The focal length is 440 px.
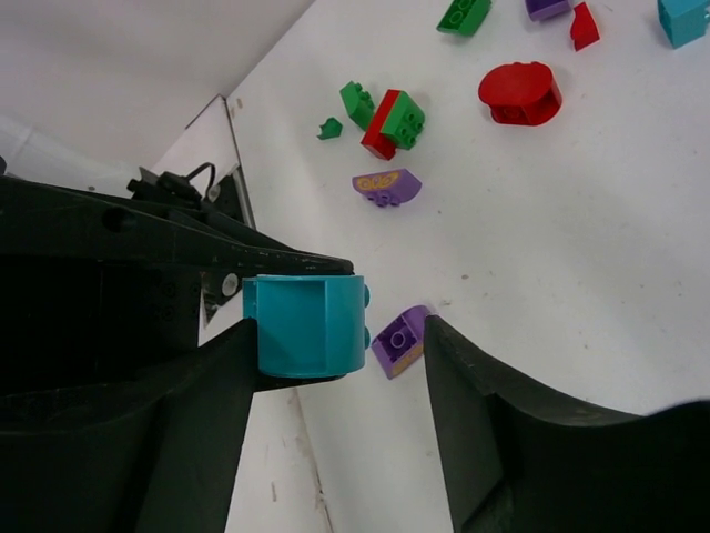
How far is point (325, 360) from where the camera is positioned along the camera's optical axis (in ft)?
0.454

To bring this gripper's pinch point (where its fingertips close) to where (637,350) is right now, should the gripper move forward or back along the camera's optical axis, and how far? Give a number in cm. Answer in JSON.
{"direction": "forward", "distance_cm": 12.9}

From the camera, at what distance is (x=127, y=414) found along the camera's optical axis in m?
0.069

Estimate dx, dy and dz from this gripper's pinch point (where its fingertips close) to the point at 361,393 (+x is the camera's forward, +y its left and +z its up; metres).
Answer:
(0.248, -0.009, -0.093)

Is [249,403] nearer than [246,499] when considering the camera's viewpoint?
Yes

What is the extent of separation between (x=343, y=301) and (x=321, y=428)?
0.305 m

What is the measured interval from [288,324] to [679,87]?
33.7 cm

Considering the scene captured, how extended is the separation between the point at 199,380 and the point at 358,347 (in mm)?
64

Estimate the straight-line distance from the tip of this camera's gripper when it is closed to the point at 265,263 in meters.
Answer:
0.034

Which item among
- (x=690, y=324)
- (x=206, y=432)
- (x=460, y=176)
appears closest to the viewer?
(x=206, y=432)

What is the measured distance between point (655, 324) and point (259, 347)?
260mm

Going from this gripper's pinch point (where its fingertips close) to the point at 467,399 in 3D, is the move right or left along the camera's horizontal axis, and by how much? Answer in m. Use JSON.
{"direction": "right", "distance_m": 0.028}

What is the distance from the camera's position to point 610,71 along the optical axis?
343mm

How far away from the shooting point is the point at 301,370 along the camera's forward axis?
0.455 ft

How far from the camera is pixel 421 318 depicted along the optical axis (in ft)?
1.195

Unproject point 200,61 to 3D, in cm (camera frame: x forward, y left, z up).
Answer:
(69.4, 25.1, 33.2)

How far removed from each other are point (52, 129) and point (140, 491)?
835 mm

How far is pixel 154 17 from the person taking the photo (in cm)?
62.4

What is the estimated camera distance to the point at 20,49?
606 millimetres

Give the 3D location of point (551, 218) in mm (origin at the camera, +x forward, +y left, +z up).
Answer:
(338, -151, 40)

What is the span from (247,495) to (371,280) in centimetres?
25.0

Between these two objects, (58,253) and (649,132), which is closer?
(58,253)

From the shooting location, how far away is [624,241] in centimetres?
30.2

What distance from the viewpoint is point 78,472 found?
52mm

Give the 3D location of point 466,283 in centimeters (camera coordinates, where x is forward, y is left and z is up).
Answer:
(36.6, -9.1, -1.2)

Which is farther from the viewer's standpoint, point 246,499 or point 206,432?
point 246,499

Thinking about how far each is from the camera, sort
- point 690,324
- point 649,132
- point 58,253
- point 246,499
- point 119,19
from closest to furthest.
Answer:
point 58,253 → point 690,324 → point 649,132 → point 246,499 → point 119,19
